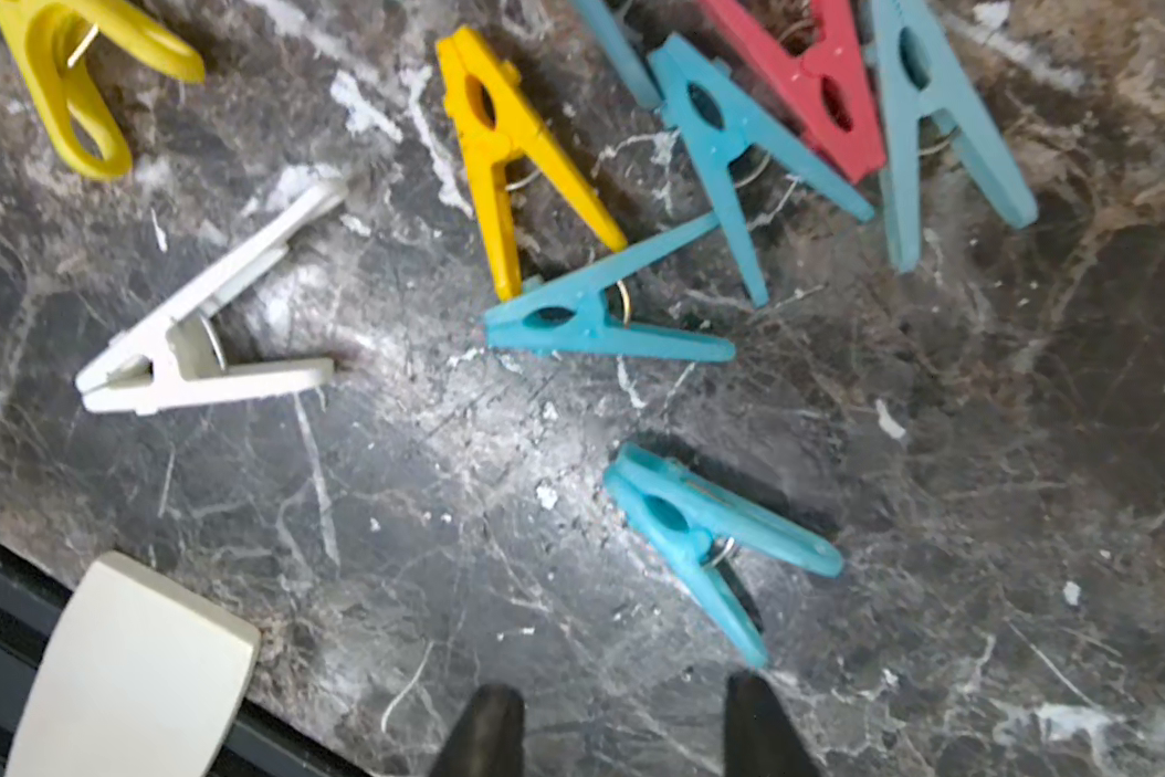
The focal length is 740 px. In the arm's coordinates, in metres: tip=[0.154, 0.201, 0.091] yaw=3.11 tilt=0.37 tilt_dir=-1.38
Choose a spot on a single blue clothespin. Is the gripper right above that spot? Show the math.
Single blue clothespin: at (714, 542)
Spot straight below the gripper: (650, 505)
Error right in the picture ≈ 0.015 m
Error up in the picture ≈ -0.012 m
Picture right, in the arm's axes = (cos(yaw), sin(yaw)) = (cos(3.11), sin(3.11)) = (-1.000, 0.032)
Picture up, in the arm's axes = (-sin(yaw), cos(yaw)) = (-0.032, -1.000)
Move = error right · picture right + error up · picture up = 0.015 · (-1.000, 0.032) + (-0.012) · (-0.032, -1.000) = (-0.015, 0.012) m
New position = tip + move = (0.154, 0.201) + (-0.015, 0.012) = (0.139, 0.213) m
Length of the move = √((-0.015)² + 0.012²) = 0.019 m
Lined up (within 0.02 m)? 0.019 < 0.02, so yes
